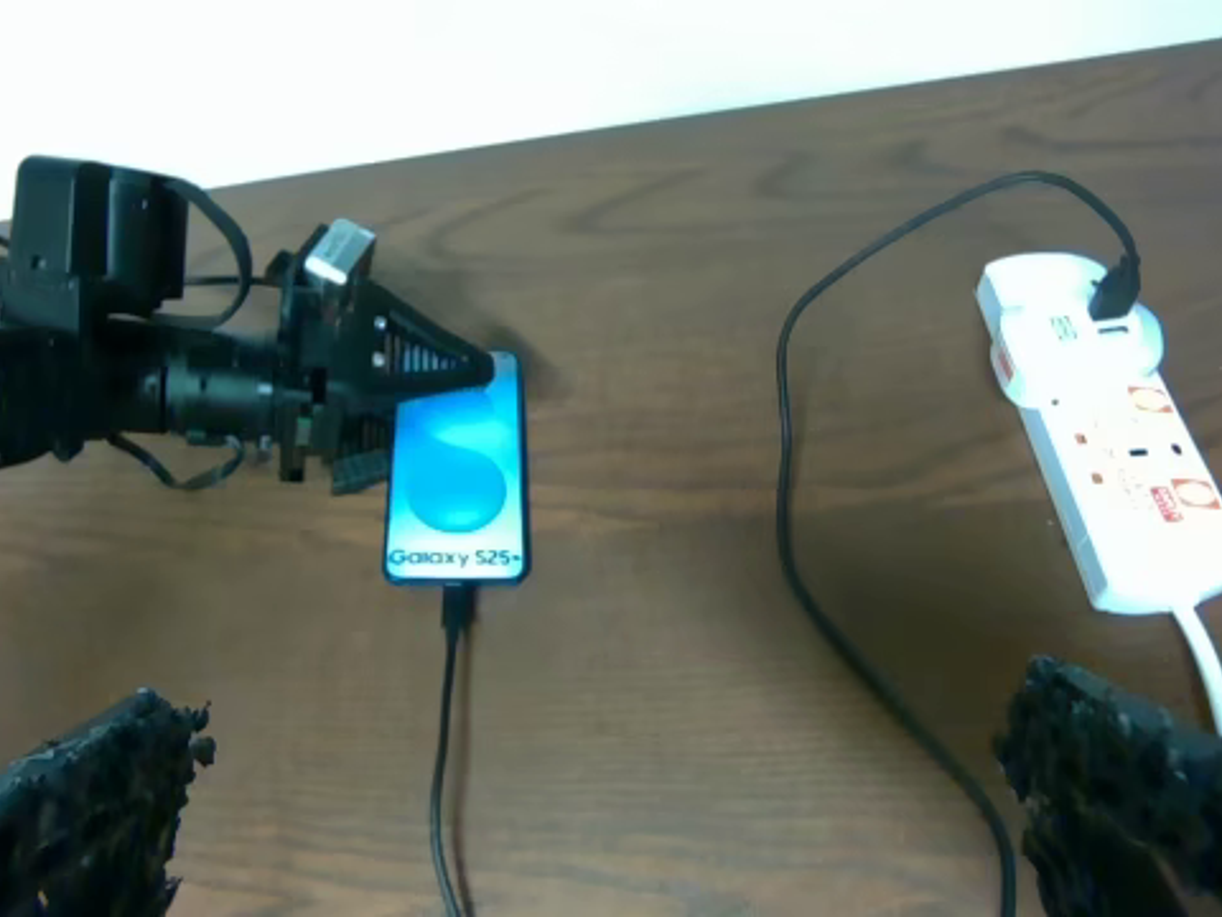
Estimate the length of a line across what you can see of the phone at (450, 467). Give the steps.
True size ≈ 7.4 cm
Edges: (393, 467), (523, 467)
Size in the image = 523 − 393 = 130 px
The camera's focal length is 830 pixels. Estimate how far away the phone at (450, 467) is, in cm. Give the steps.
Distance = focal length × true size / size in the image = 830 × 7.4 / 130 = 47.2 cm
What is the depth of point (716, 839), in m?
0.359
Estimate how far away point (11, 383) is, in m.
0.327
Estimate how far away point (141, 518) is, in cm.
52.3
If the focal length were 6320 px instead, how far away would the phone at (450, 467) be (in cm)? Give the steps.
Distance = focal length × true size / size in the image = 6320 × 7.4 / 130 = 359.8 cm
